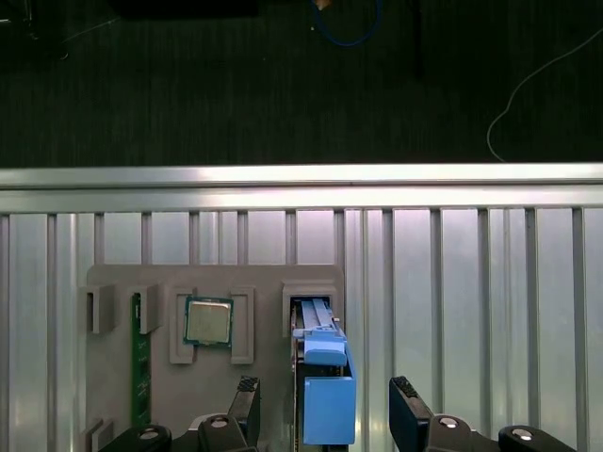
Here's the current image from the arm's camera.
Query: Quick one: depth of the long green memory stick at [142, 362]? (in inches) Leave out the unit.
Result: 11.1
Query: The square silver processor chip at [208, 321] to point [223, 183], how far? (in inches) Leave out the unit.
Result: 4.3
Query: So how far away from us is point [537, 17] in this picture? (in inches) Leave out the unit.
Result: 44.4
Query: How far from the camera would you say the square silver processor chip at [208, 321] is? (in inches) Leave out the unit.
Result: 11.2
Query: From the camera, how far is point [219, 239]? (in inches) Leave out the unit.
Result: 12.0
